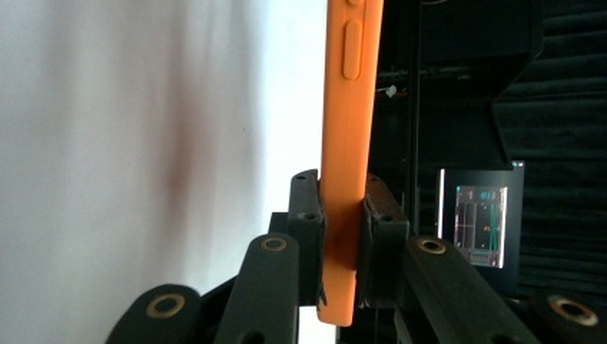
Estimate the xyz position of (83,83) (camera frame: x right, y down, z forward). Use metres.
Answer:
(-0.069, -0.028, 0.098)

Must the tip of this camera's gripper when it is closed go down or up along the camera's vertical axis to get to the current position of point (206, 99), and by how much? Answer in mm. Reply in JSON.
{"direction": "up", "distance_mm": 45}

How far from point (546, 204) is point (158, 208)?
2.09 metres

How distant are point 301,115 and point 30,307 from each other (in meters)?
0.23

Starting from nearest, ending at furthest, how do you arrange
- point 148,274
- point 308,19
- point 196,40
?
point 148,274 < point 196,40 < point 308,19

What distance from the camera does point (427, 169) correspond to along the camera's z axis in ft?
3.93

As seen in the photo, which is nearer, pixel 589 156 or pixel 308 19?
pixel 308 19

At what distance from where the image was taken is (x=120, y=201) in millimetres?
111

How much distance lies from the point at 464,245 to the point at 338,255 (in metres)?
1.27

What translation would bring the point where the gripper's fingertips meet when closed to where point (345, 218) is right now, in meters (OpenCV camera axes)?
(0.003, 0.005, -0.025)

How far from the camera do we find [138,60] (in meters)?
0.12

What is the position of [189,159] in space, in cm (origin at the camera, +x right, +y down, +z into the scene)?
(-5.3, -0.6, 14.4)

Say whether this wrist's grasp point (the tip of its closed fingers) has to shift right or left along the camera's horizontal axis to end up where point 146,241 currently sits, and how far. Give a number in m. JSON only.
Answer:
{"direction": "left", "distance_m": 0.071}

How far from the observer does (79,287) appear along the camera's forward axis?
0.322ft

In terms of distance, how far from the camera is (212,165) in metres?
0.16

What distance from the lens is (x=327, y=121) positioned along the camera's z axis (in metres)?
0.08

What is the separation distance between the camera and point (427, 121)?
1.22 meters

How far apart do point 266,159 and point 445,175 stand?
1091 millimetres

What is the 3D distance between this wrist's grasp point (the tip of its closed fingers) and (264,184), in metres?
0.11

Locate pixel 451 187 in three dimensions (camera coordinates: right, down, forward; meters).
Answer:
(0.557, 0.053, 1.156)

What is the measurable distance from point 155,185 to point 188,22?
0.08 metres

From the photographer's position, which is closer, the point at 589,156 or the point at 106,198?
the point at 106,198

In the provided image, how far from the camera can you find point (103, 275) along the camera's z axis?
10.6 centimetres

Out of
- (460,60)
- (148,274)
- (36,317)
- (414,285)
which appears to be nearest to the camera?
(414,285)

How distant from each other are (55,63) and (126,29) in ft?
0.10

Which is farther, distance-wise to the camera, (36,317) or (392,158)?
(392,158)

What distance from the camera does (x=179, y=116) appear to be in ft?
0.45
